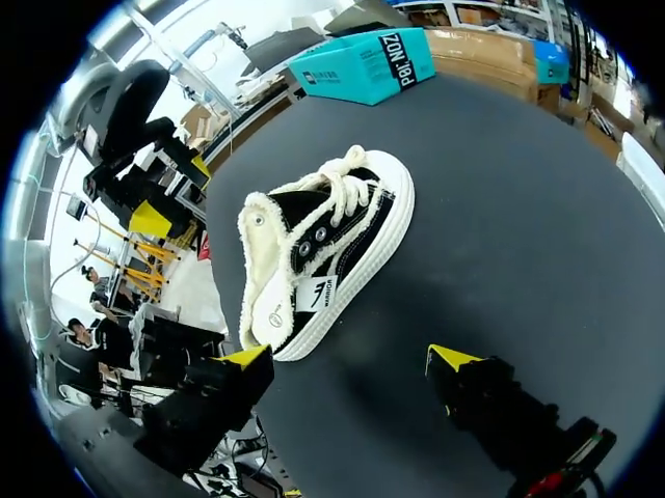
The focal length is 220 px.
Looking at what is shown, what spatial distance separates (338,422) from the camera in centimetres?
17.5

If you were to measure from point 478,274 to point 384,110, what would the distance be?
35.4cm

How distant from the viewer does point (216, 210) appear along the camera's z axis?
441 mm

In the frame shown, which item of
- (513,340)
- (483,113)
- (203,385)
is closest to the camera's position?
(203,385)

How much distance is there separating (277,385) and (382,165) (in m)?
0.266

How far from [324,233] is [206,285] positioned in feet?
6.424

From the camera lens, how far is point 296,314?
18.4 centimetres

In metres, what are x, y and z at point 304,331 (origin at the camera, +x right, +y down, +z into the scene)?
(-0.039, 0.062, 0.194)

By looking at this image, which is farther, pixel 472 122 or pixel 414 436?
pixel 472 122

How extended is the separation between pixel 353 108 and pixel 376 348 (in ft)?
1.525

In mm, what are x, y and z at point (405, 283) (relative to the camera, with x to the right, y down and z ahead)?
(57, 18, 206)

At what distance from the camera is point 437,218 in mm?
218

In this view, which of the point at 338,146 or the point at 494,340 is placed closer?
the point at 494,340

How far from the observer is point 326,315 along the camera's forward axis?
7.96 inches

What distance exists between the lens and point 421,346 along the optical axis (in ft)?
0.584

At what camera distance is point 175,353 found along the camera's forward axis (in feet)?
2.804

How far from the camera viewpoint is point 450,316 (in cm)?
17.7

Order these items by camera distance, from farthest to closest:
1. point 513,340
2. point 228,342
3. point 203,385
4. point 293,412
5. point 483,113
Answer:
point 228,342, point 483,113, point 293,412, point 513,340, point 203,385

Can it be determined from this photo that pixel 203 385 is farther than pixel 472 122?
No

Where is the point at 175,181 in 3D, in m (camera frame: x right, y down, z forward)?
(-1.095, -0.537, 0.993)

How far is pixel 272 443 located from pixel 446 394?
23.1 cm

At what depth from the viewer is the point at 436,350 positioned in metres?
0.095

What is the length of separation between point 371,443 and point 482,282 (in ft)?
0.608
